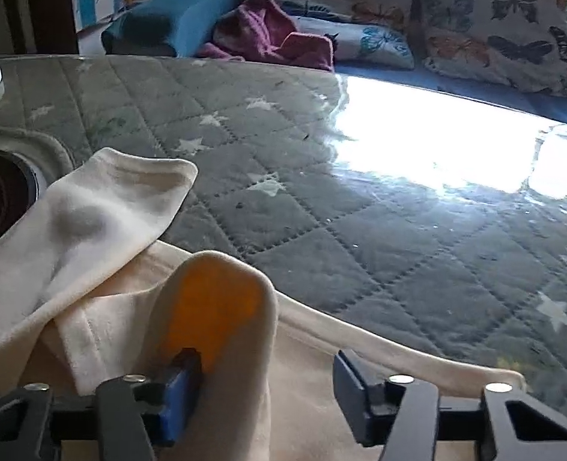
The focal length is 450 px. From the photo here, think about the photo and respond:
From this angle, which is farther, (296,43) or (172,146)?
(296,43)

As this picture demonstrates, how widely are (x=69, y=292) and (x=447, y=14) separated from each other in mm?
1656

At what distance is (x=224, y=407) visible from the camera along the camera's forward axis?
4.94 inches

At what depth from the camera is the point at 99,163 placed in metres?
0.28

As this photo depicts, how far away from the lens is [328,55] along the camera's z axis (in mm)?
1264

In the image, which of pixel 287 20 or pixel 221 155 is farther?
pixel 287 20

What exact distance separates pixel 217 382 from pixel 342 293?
10.7 cm

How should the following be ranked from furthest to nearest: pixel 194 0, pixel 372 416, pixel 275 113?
1. pixel 194 0
2. pixel 275 113
3. pixel 372 416

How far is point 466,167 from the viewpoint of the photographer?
32.7cm

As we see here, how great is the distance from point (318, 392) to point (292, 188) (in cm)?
15.2

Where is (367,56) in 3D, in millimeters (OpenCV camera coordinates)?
(279, -575, 1373)

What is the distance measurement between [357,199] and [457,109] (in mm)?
206

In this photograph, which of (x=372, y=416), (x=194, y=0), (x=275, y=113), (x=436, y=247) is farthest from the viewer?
(x=194, y=0)

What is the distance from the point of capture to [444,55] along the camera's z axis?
145.3cm

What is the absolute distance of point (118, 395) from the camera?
0.08m

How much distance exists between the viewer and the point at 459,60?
1436mm

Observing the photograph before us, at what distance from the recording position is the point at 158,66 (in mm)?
457

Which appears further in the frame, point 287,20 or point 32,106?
point 287,20

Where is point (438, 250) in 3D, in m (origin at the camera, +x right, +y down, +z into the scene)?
(0.092, 0.011, 0.253)

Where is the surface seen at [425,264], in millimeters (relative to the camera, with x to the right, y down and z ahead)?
(81, 19, 245)

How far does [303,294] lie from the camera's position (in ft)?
0.74

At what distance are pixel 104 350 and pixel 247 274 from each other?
7.1cm

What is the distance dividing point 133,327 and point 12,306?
8.0cm
